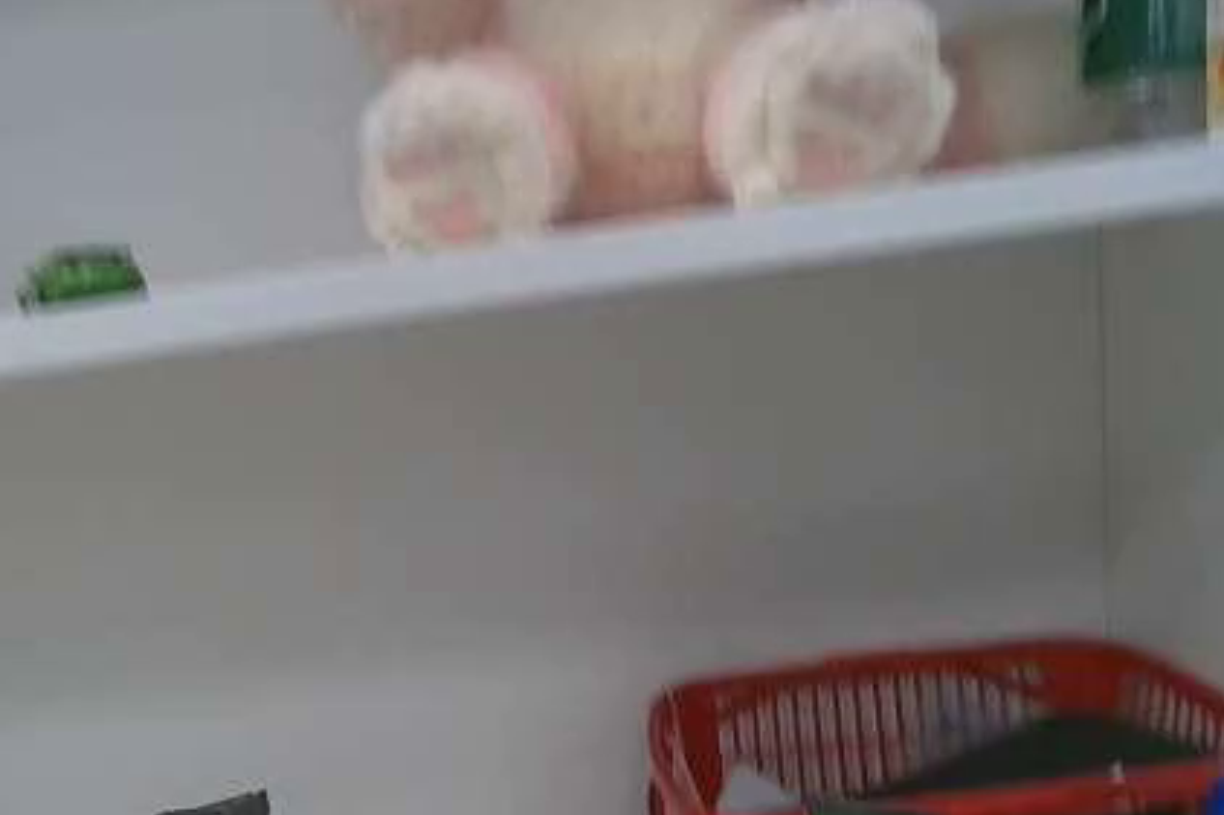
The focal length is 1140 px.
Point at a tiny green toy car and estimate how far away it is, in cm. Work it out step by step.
Pixel: (85, 276)
Endpoints: (22, 286), (137, 266)
Span in pixels = sqrt((137 - 22)^2 + (286 - 266)^2) = 117 px
True span: about 4.2 cm
Distance = focal length * true span / span in pixels = 1140 * 4.2 / 117 = 40.9 cm
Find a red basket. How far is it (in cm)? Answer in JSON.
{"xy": [935, 738], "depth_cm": 61.0}
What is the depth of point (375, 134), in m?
0.375
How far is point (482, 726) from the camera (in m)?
0.633
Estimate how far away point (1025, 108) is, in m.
0.483
